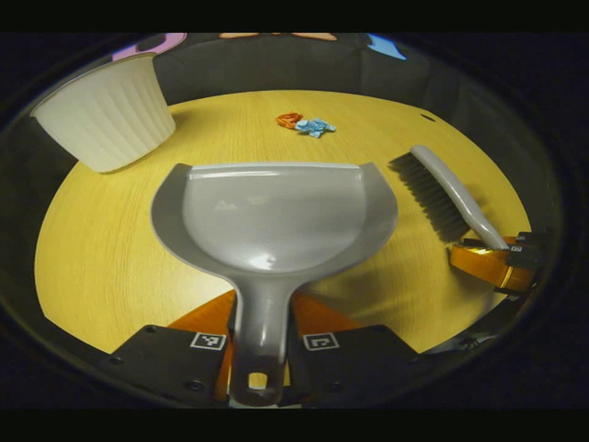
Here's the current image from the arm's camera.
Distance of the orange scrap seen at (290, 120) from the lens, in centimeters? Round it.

About 30 cm

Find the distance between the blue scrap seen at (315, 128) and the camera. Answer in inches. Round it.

About 11 in

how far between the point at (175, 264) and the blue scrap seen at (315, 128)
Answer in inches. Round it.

About 12 in

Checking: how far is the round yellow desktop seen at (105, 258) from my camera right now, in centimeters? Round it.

About 14 cm

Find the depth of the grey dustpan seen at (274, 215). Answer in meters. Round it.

About 0.19 m

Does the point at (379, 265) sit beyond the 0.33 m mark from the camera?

No

